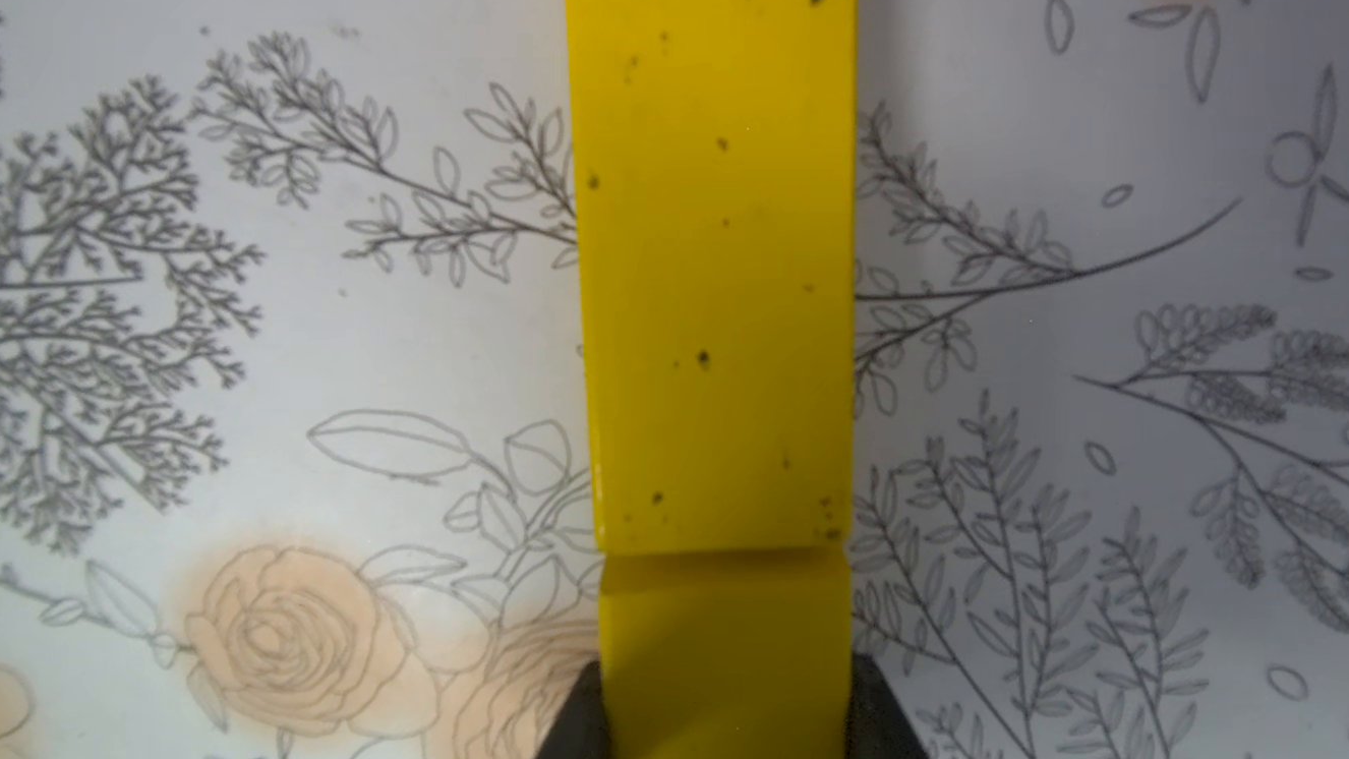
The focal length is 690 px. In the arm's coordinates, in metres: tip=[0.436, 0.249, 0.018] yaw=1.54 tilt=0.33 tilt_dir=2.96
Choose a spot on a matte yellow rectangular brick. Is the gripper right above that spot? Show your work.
Matte yellow rectangular brick: pixel (724, 623)
Where the gripper would land: (725, 698)
Offset right in the picture ≈ -0.001 m
Offset up in the picture ≈ 0.018 m
Picture right, in the arm's axes = (cos(yaw), sin(yaw)) = (cos(1.54), sin(1.54)) = (0.031, 1.000)
Picture up, in the arm's axes = (-sin(yaw), cos(yaw)) = (-1.000, 0.031)
Move = offset right × picture right + offset up × picture up = -0.001 × (0.031, 1.000) + 0.018 × (-1.000, 0.031) = (-0.018, 0.000) m
Target = tip + move = (0.436, 0.249) + (-0.018, 0.000) = (0.418, 0.249) m
Length of the move = √((-0.018)² + 0.000²) = 0.018 m
Lined up (within 0.02 m)? 0.018 < 0.02, so yes
